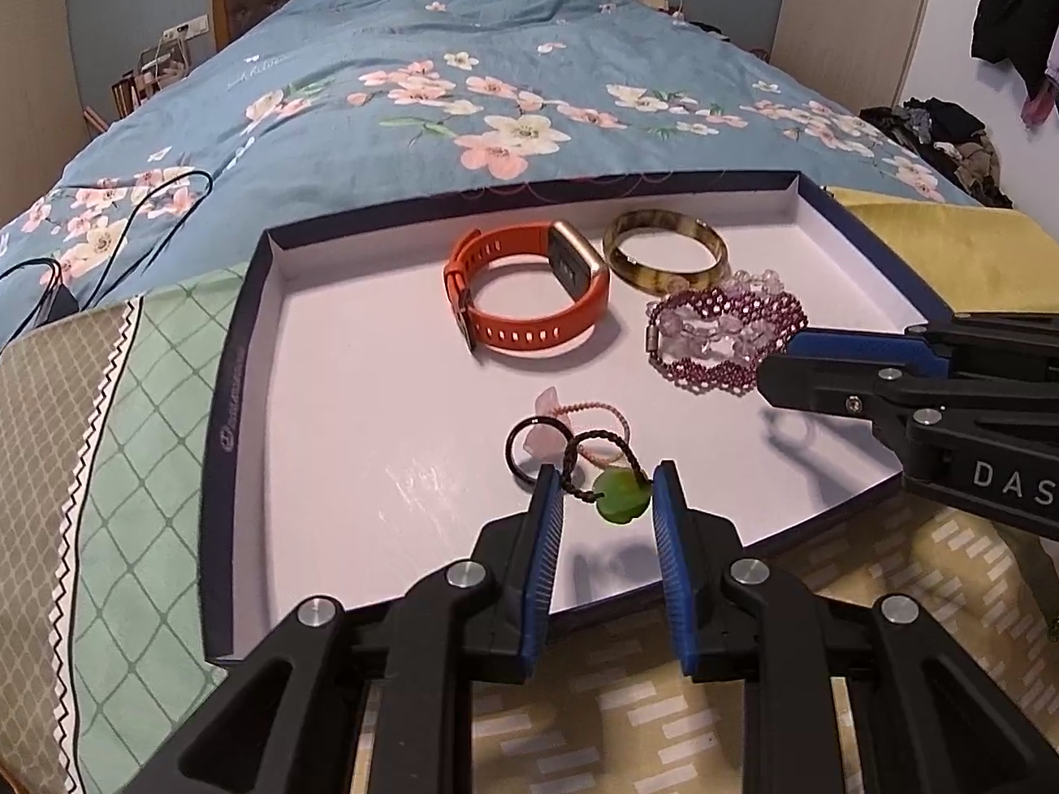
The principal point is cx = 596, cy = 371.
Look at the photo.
Operator: position of the orange watch wrt camera, x right, y down, z forward, units centimetres?
Robot: -1.0, -3.4, 20.1
Operator: Tell me the x, y and z of the green pendant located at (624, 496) as seen from the camera, in centimetres, with x right, y down, z forward.
Robot: 0.5, 3.7, 12.4
